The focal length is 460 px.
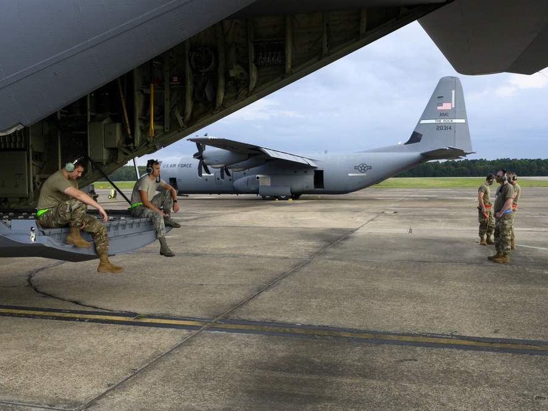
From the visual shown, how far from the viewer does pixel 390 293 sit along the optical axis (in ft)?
21.4

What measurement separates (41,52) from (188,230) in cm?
973

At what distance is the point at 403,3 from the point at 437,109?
847 inches

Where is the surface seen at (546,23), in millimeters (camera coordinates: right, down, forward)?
(3732, -2487, 6223)

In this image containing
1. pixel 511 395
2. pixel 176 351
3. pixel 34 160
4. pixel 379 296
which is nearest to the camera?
pixel 511 395

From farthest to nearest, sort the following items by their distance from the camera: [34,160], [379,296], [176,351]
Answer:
[34,160]
[379,296]
[176,351]

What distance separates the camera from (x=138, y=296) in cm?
643

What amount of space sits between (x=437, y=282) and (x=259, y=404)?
474 cm

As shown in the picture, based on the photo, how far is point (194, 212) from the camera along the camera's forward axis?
67.8ft

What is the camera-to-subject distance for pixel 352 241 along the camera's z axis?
37.6 feet

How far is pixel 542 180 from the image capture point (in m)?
64.7

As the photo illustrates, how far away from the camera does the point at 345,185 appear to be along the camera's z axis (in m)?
27.0

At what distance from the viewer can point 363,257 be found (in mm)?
9391

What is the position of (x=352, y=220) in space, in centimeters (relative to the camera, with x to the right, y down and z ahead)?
(283, 56, 1650)

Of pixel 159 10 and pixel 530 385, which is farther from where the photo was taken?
pixel 159 10

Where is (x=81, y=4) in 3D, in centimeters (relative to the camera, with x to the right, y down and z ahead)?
(-193, -202, 468)

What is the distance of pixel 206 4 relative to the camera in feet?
16.1

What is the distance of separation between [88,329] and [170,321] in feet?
2.88

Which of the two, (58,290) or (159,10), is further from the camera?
(58,290)

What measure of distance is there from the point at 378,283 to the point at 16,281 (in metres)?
5.73

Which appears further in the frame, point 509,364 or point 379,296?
point 379,296

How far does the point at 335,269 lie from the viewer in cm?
820

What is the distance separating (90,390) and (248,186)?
24539 mm
